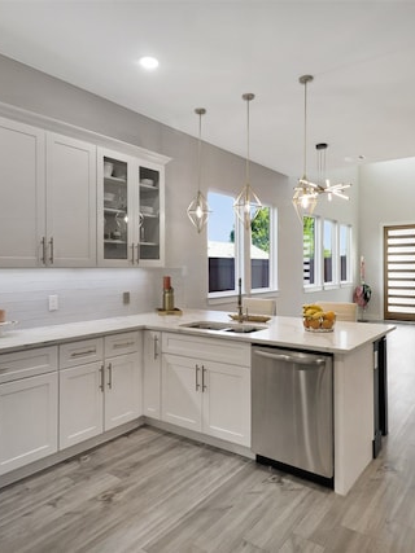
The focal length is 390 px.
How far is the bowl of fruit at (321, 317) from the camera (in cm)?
281.6
